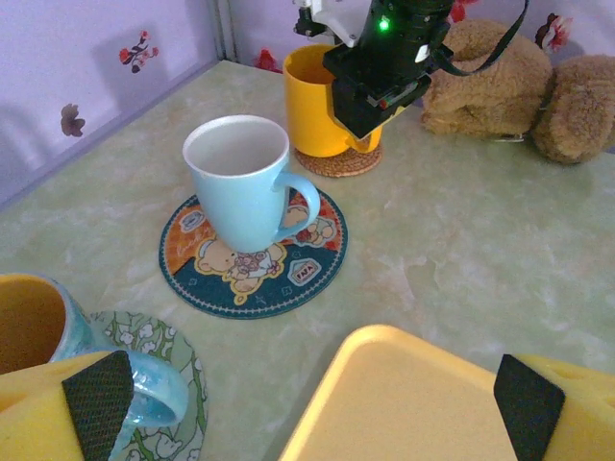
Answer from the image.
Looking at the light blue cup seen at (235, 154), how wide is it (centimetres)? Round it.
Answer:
About 8 cm.
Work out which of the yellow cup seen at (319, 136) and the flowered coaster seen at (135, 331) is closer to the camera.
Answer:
The flowered coaster is closer.
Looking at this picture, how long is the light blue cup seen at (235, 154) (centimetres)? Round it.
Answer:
It's 12 cm long.
